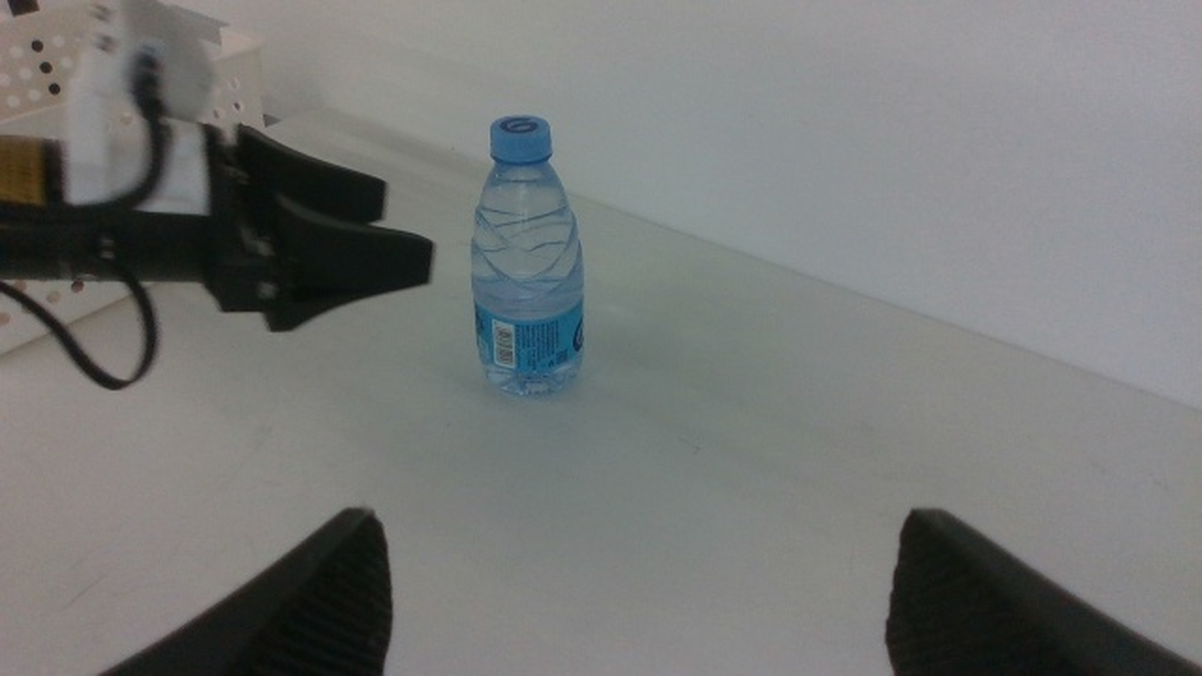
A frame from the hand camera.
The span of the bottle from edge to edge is 6.1 centimetres.
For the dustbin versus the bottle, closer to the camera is the bottle.
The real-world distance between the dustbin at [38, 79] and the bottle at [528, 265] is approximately 45.3 centimetres.
